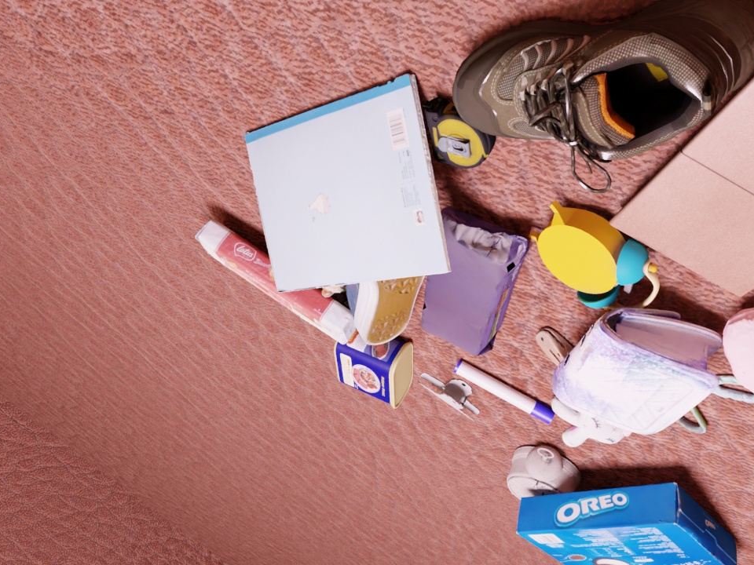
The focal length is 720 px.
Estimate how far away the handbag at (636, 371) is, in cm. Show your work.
Edge pixels: (552, 377), (717, 377)
True size ~ 16.8 cm
Size in the image = 717 - 552 = 165 px
Depth = focal length * true size / size in the image = 720 * 16.8 / 165 = 73.3 cm
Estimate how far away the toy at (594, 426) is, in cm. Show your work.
Edge pixels: (552, 399), (628, 436)
True size ~ 10.4 cm
Size in the image = sqrt((628 - 552)**2 + (436 - 399)**2) = 85 px
Depth = focal length * true size / size in the image = 720 * 10.4 / 85 = 88.1 cm
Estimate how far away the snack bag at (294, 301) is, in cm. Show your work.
Edge pixels: (199, 230), (357, 336)
True size ~ 24.4 cm
Size in the image = sqrt((357 - 199)**2 + (336 - 230)**2) = 190 px
Depth = focal length * true size / size in the image = 720 * 24.4 / 190 = 92.5 cm
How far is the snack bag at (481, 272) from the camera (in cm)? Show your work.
Edge pixels: (489, 223), (448, 342)
True size ~ 13.6 cm
Size in the image = sqrt((489 - 448)**2 + (342 - 223)**2) = 126 px
Depth = focal length * true size / size in the image = 720 * 13.6 / 126 = 77.7 cm
